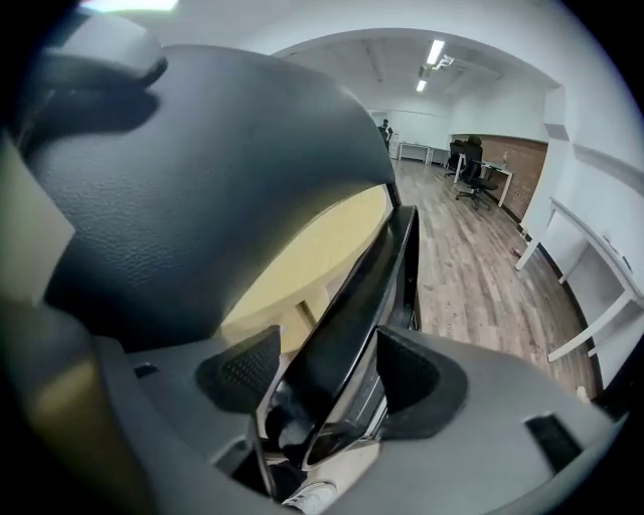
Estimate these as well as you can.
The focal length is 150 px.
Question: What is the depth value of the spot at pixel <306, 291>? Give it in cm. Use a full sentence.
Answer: The spot at pixel <306, 291> sits 11.8 cm from the camera.

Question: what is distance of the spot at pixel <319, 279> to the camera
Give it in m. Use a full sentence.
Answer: Looking through the camera, the spot at pixel <319, 279> is about 0.121 m away.

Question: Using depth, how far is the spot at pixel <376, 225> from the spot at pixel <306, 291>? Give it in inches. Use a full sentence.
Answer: The distance separating the spot at pixel <376, 225> and the spot at pixel <306, 291> is roughly 4.3 in.

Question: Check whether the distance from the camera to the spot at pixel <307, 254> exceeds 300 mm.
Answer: No.

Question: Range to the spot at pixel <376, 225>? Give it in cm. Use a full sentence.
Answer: The spot at pixel <376, 225> appears at a camera distance of 16.6 cm.

